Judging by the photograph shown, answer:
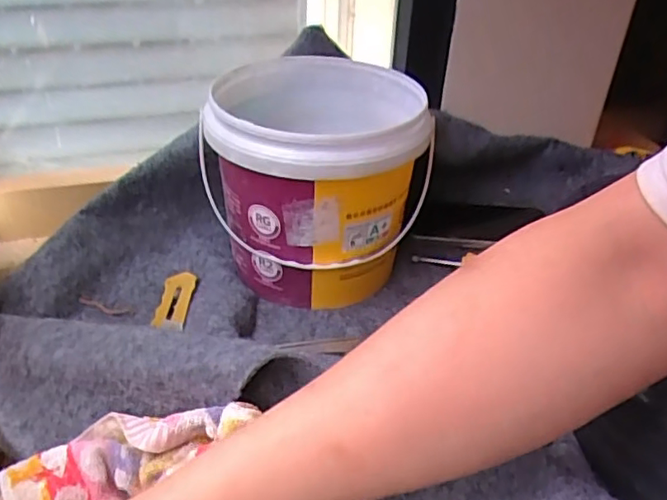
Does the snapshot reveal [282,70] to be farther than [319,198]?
Yes

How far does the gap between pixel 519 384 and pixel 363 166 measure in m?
0.253

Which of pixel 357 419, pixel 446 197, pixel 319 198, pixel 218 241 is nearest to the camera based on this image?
pixel 357 419

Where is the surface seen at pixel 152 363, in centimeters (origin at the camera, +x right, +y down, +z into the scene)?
(-11.6, 7.3, 37.7)

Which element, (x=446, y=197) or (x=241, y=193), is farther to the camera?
(x=446, y=197)

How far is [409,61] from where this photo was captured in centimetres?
95.7

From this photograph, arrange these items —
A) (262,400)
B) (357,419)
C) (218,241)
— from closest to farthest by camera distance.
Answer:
(357,419) < (262,400) < (218,241)

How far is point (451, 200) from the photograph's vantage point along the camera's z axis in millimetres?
710

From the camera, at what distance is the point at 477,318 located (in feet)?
0.860

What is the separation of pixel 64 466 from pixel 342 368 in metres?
0.202

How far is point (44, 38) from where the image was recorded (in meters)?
1.115

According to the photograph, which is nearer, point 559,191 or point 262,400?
point 262,400

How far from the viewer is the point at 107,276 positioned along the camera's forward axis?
588 millimetres

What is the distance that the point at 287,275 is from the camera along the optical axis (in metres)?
0.545

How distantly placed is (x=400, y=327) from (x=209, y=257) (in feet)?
1.186

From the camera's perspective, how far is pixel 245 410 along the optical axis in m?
0.332

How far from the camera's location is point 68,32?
3.727 feet

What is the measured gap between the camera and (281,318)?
21.92 inches

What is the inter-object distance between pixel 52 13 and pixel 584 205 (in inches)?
44.09

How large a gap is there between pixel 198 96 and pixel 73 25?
26.6cm

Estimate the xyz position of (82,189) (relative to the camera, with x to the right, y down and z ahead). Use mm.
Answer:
(-270, -65, 633)

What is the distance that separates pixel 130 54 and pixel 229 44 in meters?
0.215

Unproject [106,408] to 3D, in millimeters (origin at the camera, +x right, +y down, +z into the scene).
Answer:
(-152, 106, 397)
